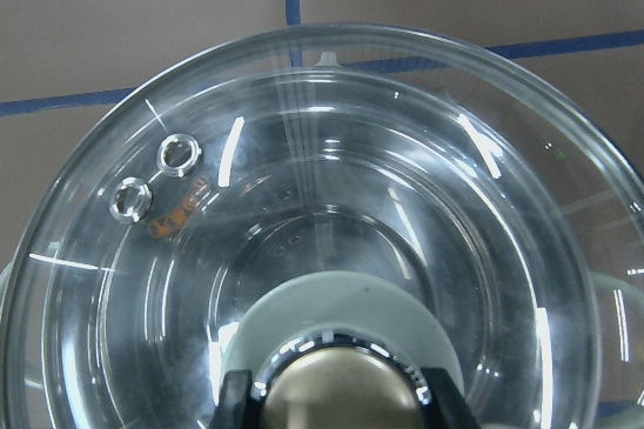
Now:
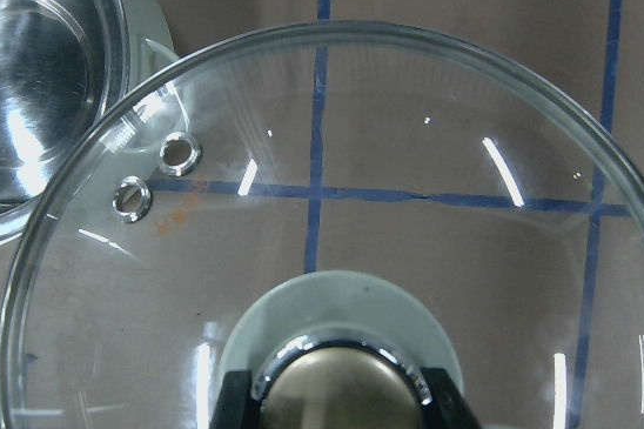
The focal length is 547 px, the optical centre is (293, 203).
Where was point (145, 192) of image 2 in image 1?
moved
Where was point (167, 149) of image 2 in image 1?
moved
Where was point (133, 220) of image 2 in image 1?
moved
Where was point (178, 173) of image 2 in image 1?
moved
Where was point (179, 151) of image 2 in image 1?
moved
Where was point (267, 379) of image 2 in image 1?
moved
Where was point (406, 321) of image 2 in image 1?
moved
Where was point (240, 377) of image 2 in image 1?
moved
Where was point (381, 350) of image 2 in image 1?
moved
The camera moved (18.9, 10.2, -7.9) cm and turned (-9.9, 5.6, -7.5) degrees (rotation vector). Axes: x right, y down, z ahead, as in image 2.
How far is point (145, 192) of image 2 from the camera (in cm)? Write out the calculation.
Same point in image 1: it moved, so can't triangulate
Depth by eye: about 22.2 cm
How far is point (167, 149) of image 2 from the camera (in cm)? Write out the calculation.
Same point in image 1: it moved, so can't triangulate
Depth by eye: about 21.8 cm
